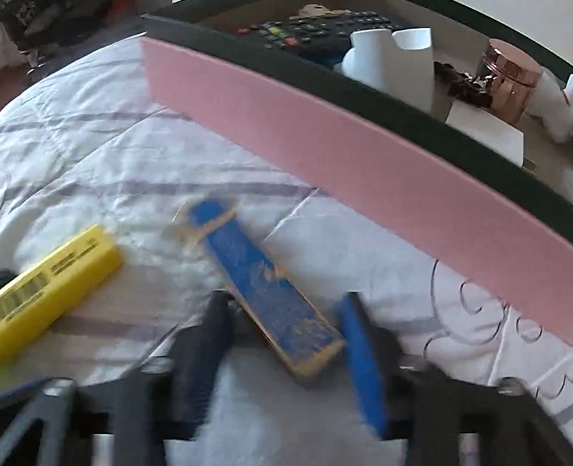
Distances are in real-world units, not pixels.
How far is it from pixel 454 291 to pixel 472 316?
0.01 meters

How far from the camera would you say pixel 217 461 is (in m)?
0.09

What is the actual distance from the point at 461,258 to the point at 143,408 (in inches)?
5.00

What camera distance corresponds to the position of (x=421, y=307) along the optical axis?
125 mm

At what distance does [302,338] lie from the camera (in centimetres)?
10.6

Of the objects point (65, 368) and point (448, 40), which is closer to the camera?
point (65, 368)

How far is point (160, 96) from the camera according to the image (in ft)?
0.60

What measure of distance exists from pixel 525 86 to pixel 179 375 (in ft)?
0.80

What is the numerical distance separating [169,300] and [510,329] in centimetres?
14.1

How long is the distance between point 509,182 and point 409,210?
0.145 ft

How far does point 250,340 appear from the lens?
0.12 metres

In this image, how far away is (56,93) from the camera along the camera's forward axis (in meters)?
0.19

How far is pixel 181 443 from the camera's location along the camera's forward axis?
0.299ft

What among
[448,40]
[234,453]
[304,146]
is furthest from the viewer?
[448,40]

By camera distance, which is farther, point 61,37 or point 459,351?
point 61,37

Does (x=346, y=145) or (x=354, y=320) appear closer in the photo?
(x=354, y=320)

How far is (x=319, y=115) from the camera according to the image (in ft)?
0.42

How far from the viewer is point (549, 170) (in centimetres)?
18.0

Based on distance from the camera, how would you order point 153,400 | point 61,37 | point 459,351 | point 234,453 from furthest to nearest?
point 61,37
point 459,351
point 234,453
point 153,400

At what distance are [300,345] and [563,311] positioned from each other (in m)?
0.12

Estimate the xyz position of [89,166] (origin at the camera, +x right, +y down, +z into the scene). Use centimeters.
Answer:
(-10.2, -3.4, 15.3)

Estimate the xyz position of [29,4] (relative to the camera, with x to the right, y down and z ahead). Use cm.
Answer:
(-124.4, -108.1, 99.0)

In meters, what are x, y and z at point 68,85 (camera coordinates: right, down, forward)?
(-0.161, -0.106, 0.194)
